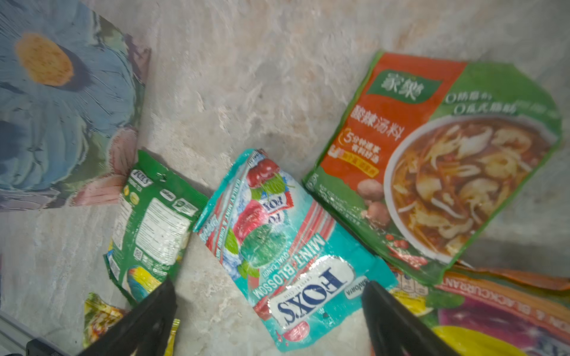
The gripper backs away from the green packet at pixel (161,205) by moving to the right.
Which way the bag at pixel (299,268) moves to reach the green packet, left or right in the image: left.
Vertical direction of the green packet from the bag at pixel (299,268) in the frame: up
